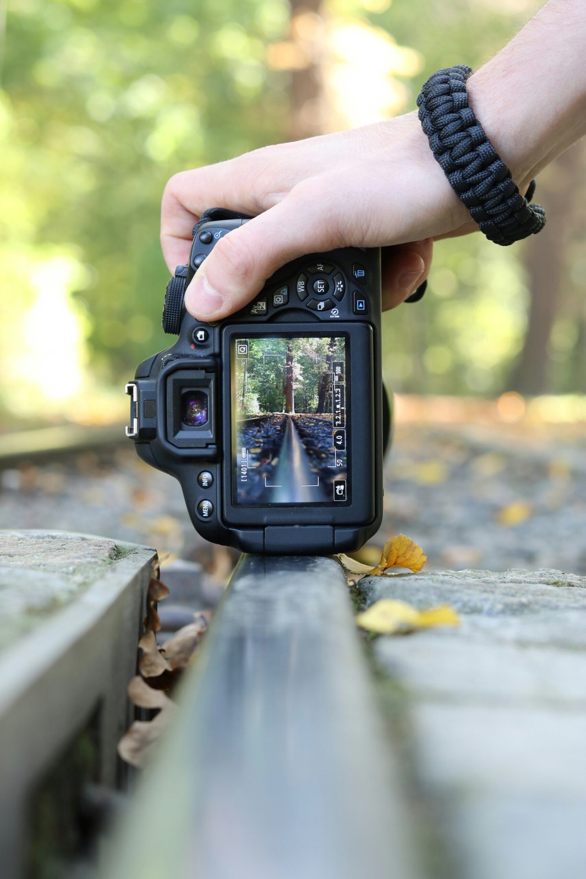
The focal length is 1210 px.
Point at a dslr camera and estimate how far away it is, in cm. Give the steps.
Position in the image: (273, 403)
Opposite edges: (244, 216), (273, 551)
Apparent size = √((273 - 244)² + (551 - 216)²) = 336 px
Actual size ≈ 13.0 cm
Distance = focal length · actual size / apparent size = 1210 · 13.0 / 336 = 46.8 cm
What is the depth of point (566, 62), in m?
0.461
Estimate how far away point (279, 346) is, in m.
0.469
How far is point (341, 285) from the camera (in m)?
0.471
